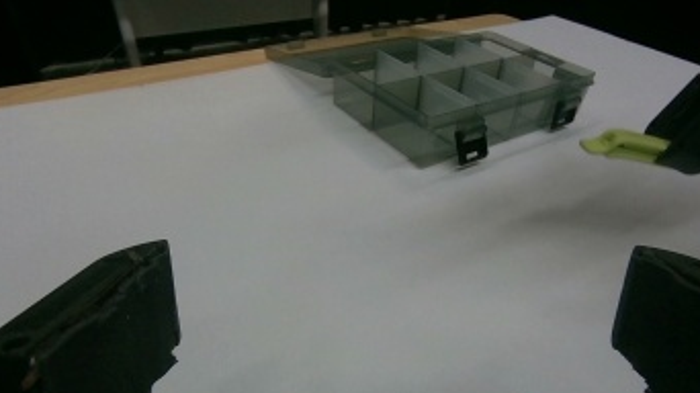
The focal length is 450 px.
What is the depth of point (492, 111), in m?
0.33
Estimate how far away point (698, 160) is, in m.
0.21
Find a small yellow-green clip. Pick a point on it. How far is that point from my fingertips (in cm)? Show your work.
Where the fingertips would meet: at (392, 273), depth: about 11.4 cm
Small yellow-green clip: at (621, 144), depth: about 21.7 cm
Ahead = object depth - fingertip depth = 21.7 - 11.4 = 10.3 cm
Right of the fingertips: about 12.1 cm
Down from the fingertips: about -5.6 cm
Total distance = sqrt(ahead^2 + right^2 + down^2) = sqrt(10.3^2 + 12.1^2 + (-5.6)^2) = 16.8 cm
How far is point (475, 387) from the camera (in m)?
0.20
